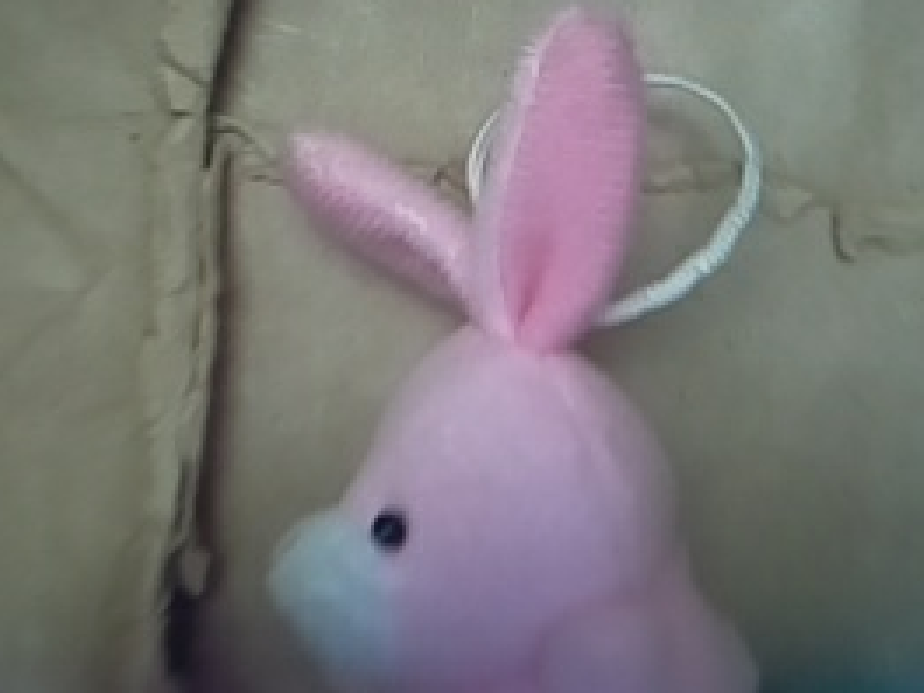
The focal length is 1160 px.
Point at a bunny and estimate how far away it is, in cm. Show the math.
Pixel: (498, 586)
Edge pixels: (295, 627), (684, 555)
Span in the image = √((684 - 295)² + (627 - 555)²) = 396 px
Actual span ≈ 3.8 cm
Depth = focal length · actual span / span in the image = 1160 · 3.8 / 396 = 11.1 cm
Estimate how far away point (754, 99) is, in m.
0.133
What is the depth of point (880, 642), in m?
0.137
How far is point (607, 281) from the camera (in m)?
0.109
